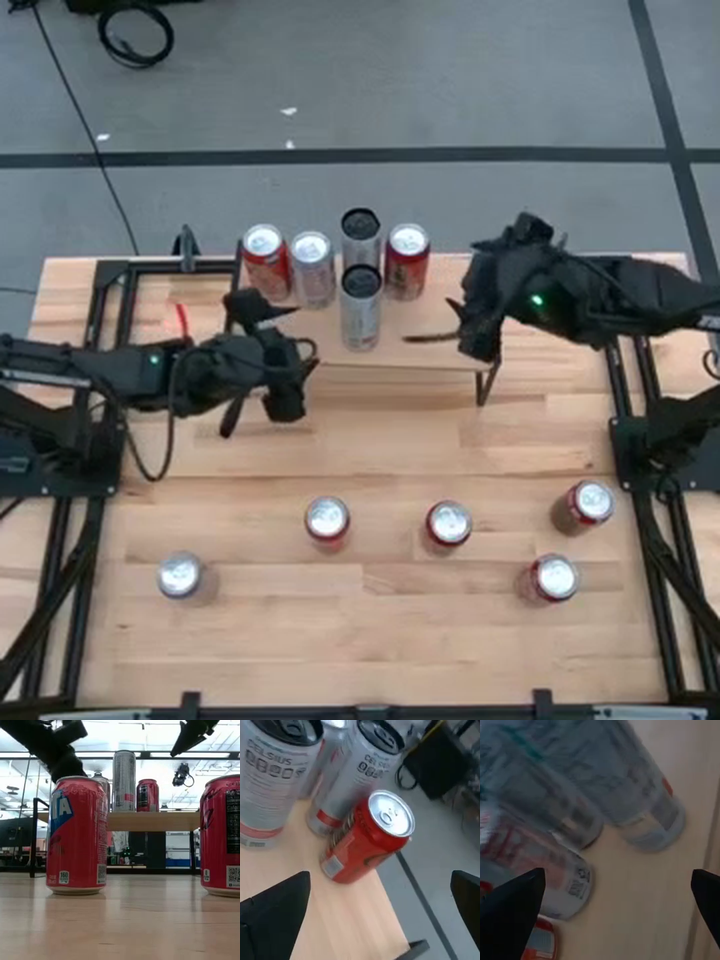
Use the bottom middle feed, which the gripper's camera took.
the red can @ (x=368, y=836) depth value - 0.20 m.
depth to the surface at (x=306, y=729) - 0.16 m.
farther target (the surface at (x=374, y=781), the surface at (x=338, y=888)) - The surface at (x=338, y=888).
